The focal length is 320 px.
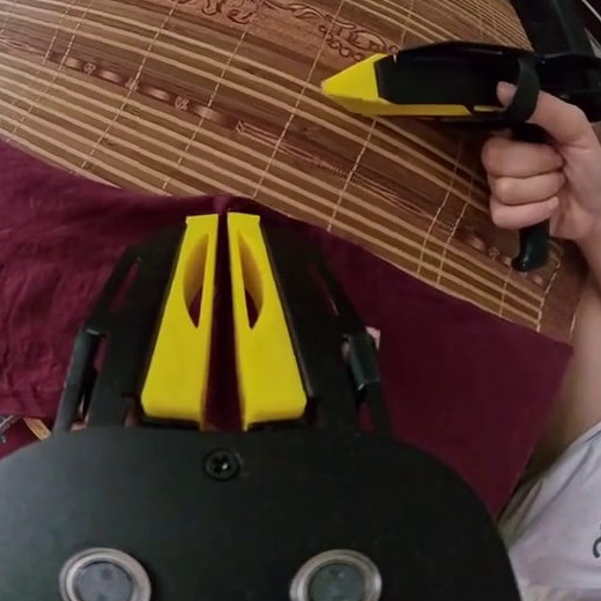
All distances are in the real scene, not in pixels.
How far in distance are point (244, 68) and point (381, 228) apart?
0.554ft

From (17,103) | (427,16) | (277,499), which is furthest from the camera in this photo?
(427,16)

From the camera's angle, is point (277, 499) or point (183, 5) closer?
point (277, 499)

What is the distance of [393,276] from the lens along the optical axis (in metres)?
0.252

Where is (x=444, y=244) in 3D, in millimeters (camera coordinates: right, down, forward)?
(125, -42, 271)

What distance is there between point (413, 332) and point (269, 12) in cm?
28.8

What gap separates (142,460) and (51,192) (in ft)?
0.740

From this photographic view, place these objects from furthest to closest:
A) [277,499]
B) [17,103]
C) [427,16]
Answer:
1. [427,16]
2. [17,103]
3. [277,499]

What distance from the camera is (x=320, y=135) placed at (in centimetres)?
23.3

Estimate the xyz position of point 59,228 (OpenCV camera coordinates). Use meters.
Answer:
(-0.170, -0.044, 0.184)

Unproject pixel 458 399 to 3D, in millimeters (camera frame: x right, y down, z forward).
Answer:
(141, 92, 277)

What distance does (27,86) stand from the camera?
17.2 cm

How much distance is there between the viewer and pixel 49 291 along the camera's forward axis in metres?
0.185

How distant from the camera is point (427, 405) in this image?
0.268 metres

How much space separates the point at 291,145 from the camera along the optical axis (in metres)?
0.233

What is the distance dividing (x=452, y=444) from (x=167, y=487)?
302 mm

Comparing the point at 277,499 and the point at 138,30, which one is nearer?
the point at 277,499

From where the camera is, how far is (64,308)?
0.189 m

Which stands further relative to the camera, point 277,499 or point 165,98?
point 165,98

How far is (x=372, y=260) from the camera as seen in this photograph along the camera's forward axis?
0.248m

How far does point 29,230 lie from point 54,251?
1.11 inches

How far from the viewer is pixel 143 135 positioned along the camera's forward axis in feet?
0.681

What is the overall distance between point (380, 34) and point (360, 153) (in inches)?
4.56
